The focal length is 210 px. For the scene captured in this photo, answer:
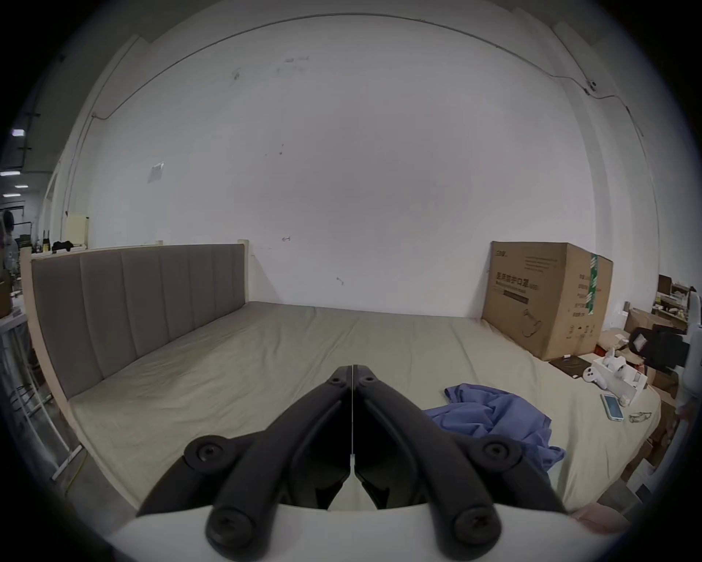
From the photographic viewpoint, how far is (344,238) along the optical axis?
1161 millimetres

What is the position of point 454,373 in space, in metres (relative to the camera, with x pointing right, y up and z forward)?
(0.327, -0.290, 0.569)

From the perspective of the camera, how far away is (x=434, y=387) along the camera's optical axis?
0.505 meters

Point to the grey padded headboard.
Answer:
[136, 304]

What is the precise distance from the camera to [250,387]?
1.480 ft

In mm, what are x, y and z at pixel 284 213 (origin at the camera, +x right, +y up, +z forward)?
(-398, 409, 1152)

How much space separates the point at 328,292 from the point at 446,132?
126.9 centimetres

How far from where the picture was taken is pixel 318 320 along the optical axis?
39.02 inches

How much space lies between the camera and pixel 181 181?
1132 mm

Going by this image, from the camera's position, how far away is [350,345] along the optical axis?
751 mm

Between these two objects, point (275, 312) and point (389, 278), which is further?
point (389, 278)

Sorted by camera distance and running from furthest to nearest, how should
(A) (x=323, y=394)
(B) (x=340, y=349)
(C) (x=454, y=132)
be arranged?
(C) (x=454, y=132), (B) (x=340, y=349), (A) (x=323, y=394)

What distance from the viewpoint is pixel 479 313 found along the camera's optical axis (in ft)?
3.907

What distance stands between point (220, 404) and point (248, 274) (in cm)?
98.7

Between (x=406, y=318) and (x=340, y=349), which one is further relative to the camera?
(x=406, y=318)

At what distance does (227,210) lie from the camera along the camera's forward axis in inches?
45.71

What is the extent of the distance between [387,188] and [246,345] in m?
1.056

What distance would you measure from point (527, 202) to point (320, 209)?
142.1cm
